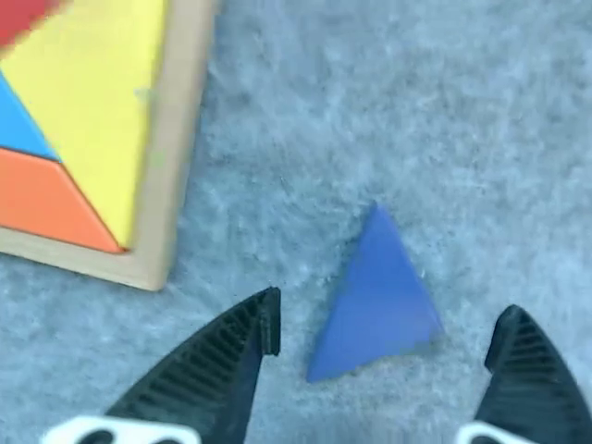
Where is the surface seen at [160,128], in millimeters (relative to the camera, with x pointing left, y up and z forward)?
(43, 28, 122)

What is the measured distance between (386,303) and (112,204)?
0.292 ft

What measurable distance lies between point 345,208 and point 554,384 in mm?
70

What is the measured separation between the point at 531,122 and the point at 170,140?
10.4cm

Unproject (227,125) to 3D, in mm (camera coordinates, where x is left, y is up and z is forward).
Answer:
(25, 30, 129)

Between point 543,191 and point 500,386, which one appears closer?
point 500,386

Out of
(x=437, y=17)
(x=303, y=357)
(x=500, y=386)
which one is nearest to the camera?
(x=500, y=386)

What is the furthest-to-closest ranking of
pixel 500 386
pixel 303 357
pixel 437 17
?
pixel 303 357 > pixel 437 17 > pixel 500 386

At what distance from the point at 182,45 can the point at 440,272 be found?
0.333 ft

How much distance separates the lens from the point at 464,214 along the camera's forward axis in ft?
0.415

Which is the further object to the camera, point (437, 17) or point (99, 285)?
point (99, 285)

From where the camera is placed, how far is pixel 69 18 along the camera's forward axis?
118mm

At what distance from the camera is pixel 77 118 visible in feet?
0.404

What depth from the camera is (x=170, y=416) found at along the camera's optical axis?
0.259 ft

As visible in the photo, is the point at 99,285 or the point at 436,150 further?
the point at 99,285

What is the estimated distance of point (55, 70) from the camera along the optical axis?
0.397 feet

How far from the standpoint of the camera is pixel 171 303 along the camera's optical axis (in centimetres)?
14.3

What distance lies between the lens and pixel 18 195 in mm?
130

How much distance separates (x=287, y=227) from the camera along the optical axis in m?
0.133

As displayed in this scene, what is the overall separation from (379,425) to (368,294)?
0.167 ft

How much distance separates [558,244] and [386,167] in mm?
56

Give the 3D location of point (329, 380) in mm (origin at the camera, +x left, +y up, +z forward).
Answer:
(-8, -54, 143)

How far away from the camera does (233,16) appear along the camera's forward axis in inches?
4.81
